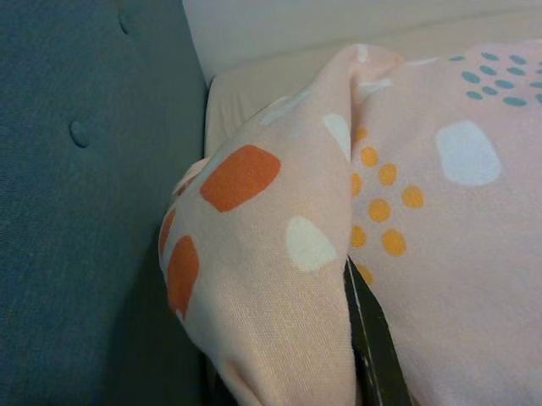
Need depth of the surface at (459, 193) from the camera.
3.9 in.

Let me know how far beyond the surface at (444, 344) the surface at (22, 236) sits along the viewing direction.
The surface at (22, 236) sits 4.5 in further back.

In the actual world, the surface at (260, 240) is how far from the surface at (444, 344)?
2.0 in or so.

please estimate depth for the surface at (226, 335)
Somewhere near 2.5 in.

